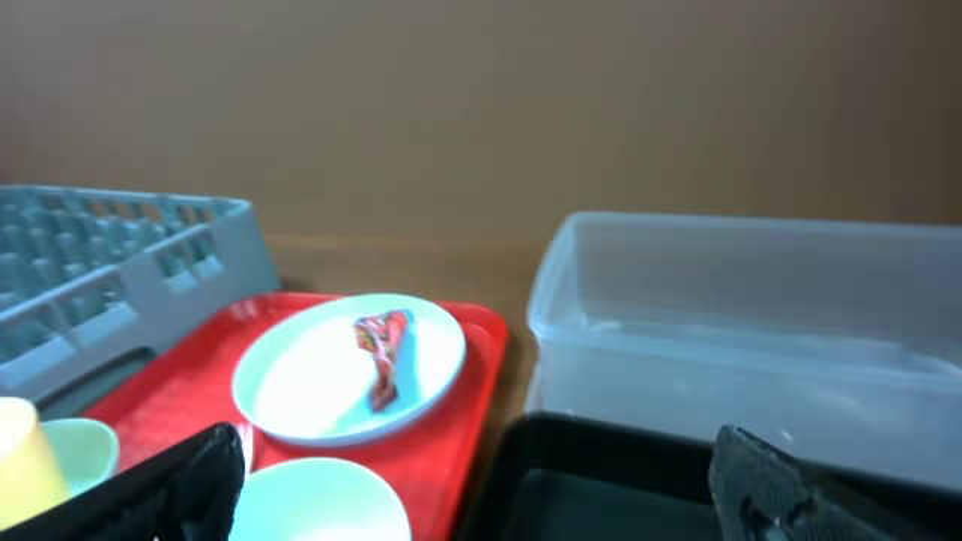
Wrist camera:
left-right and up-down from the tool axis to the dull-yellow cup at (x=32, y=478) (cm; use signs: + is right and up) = [-23, -13]
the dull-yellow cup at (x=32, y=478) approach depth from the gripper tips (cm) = 11
